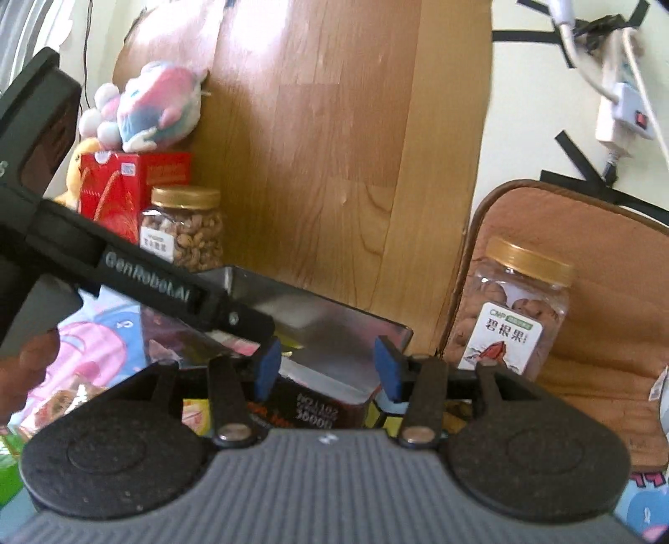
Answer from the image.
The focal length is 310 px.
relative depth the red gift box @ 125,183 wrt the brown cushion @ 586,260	0.09 m
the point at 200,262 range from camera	0.36 m
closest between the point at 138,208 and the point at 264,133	the point at 138,208
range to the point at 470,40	0.26 m
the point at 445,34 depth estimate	0.27 m
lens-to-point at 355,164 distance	0.36 m
